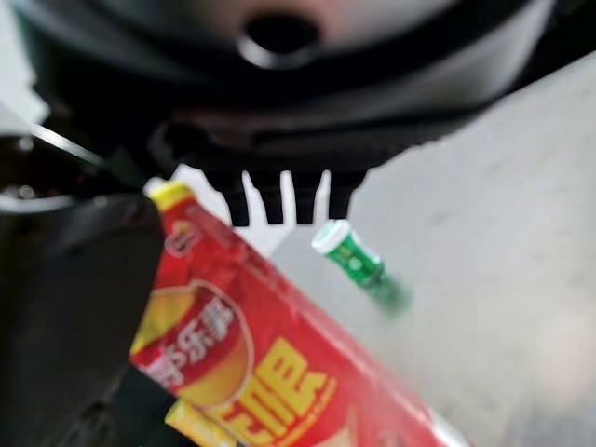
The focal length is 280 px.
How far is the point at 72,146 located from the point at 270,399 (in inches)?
4.22

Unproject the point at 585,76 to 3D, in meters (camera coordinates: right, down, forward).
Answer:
(0.330, -0.179, 0.314)

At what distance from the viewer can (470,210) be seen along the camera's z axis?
31.2 cm

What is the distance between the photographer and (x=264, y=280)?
119 mm

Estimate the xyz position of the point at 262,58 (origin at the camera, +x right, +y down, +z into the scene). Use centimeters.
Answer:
(-0.6, -3.2, 5.2)

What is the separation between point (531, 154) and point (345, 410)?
32.9 centimetres

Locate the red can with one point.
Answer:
[261,363]

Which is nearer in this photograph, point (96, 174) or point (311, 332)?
point (96, 174)

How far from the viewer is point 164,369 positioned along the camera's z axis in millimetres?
114

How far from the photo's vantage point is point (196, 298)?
110mm

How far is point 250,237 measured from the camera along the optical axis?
3.246 feet

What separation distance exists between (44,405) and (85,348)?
1.5 centimetres

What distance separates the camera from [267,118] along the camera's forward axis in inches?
2.37

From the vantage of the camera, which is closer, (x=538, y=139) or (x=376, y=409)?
(x=376, y=409)

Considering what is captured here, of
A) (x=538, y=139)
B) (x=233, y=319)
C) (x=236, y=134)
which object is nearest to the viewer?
(x=236, y=134)

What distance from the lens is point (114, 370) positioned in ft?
0.266

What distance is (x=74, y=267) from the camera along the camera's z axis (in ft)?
0.192

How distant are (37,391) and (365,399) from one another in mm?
111
